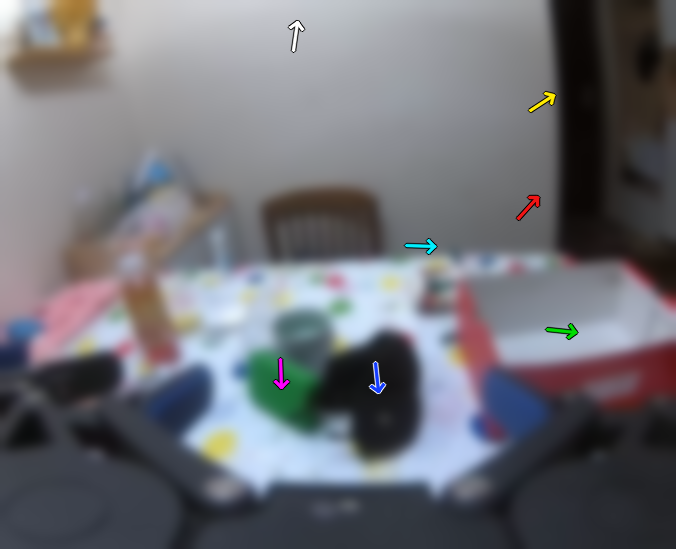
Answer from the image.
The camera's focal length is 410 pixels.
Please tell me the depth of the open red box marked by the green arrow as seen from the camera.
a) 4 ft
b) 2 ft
b)
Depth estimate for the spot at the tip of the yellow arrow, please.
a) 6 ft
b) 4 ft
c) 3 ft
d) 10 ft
b)
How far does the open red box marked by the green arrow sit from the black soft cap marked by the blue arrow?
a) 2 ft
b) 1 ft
b)
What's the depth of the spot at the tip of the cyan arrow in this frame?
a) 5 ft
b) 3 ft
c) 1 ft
a)
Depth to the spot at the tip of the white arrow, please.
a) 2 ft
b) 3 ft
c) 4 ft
c)
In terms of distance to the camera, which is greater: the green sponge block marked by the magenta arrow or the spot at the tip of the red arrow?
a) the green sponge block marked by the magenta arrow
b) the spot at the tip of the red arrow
b)
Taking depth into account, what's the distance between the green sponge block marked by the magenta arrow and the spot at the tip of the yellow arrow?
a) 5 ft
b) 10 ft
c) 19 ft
a)
